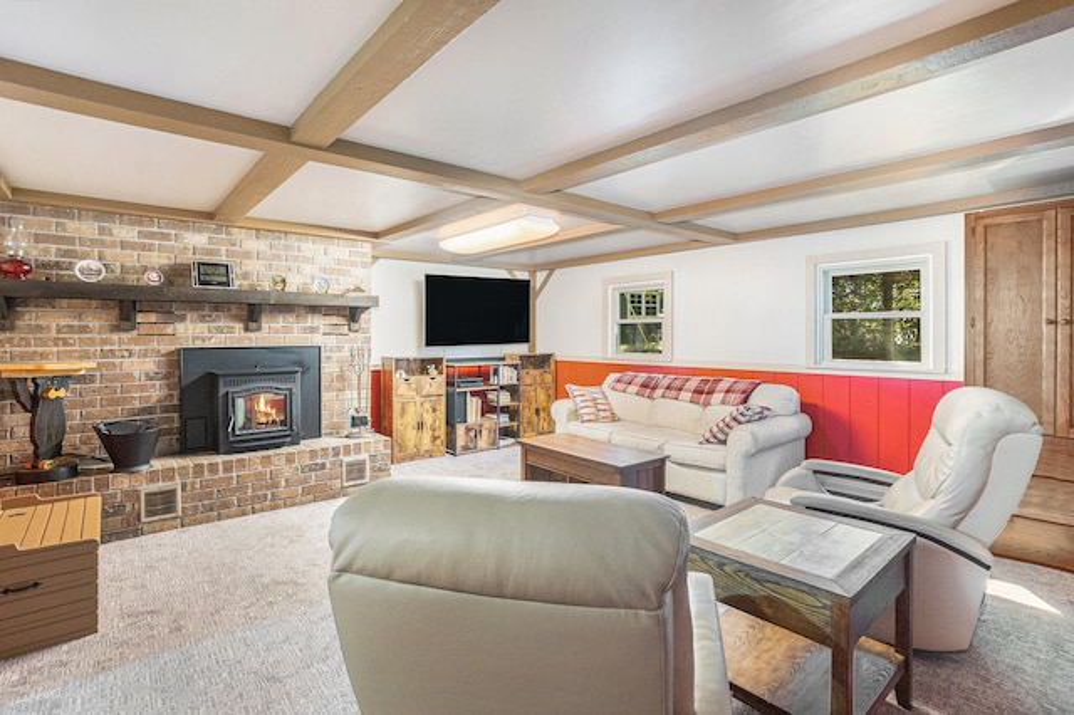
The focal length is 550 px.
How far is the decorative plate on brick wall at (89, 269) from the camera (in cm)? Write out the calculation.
Edges: (73, 271), (106, 271)
Actual size ≈ 22.5 cm
Size in pixels = 106 - 73 = 33 px
Distance from the camera = focal length × actual size / size in pixels = 550 × 22.5 / 33 = 375.0 cm
